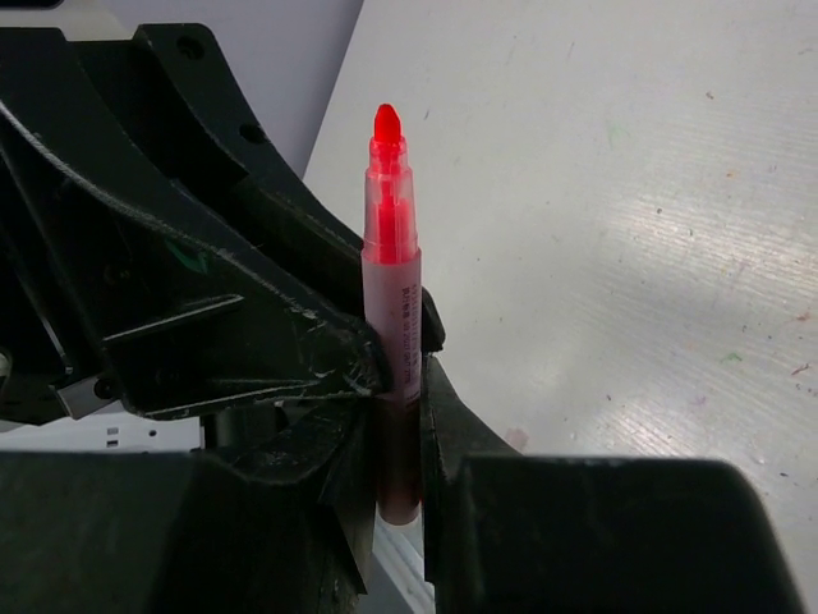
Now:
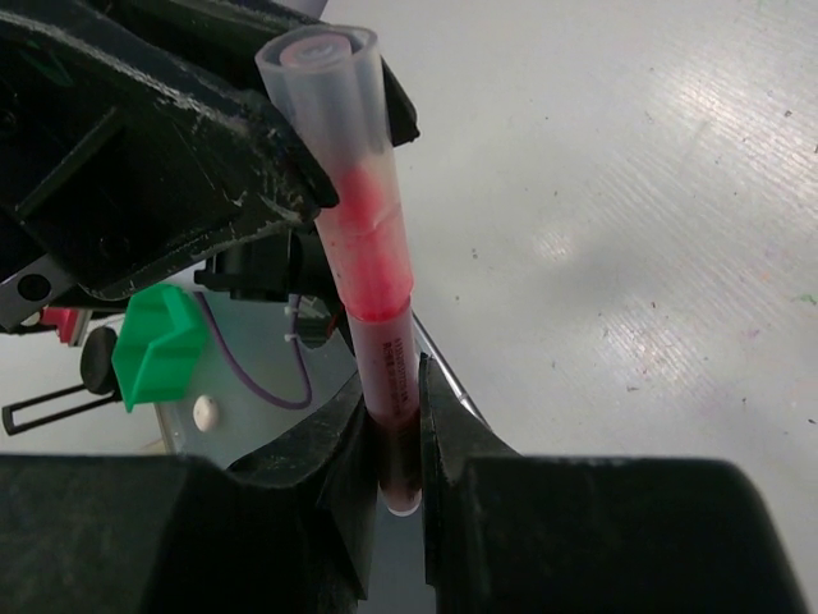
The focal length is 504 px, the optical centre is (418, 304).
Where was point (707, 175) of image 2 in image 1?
[616, 273]
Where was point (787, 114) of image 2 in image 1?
[659, 212]
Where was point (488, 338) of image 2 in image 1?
hidden
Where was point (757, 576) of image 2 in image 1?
on the gripper
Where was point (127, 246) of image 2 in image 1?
moved
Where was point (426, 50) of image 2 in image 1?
hidden
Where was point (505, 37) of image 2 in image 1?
[433, 207]
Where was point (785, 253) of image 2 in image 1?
[699, 322]
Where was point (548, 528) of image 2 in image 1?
on the gripper
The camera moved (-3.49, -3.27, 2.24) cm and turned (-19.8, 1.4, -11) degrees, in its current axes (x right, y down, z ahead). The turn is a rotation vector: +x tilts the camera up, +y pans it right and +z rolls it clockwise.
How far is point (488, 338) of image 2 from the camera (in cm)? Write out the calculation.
Match in image 1: hidden, so can't triangulate
Estimated depth ≈ 40.6 cm
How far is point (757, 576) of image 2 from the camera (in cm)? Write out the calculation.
Match in image 1: it moves with the camera, so can't triangulate
Estimated depth ≈ 2.9 cm
